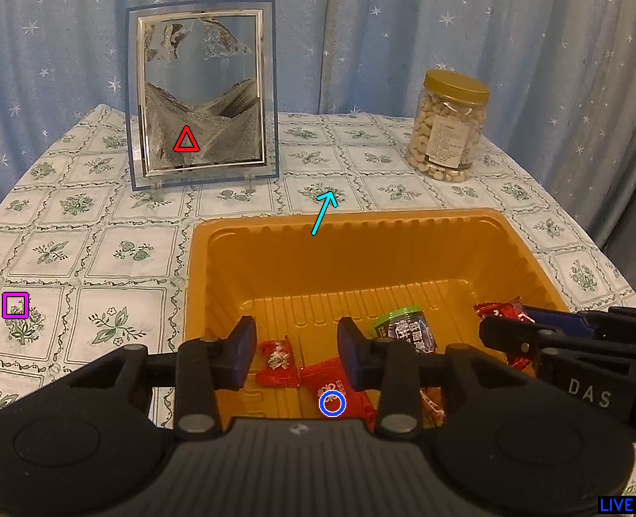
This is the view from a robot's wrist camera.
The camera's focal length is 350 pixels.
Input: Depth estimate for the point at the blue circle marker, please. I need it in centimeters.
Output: 20.3 centimeters.
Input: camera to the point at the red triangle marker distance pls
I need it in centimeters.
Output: 34.9 centimeters.
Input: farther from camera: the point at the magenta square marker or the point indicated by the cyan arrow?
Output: The point indicated by the cyan arrow.
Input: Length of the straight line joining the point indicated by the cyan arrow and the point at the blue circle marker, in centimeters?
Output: 26.1 centimeters.
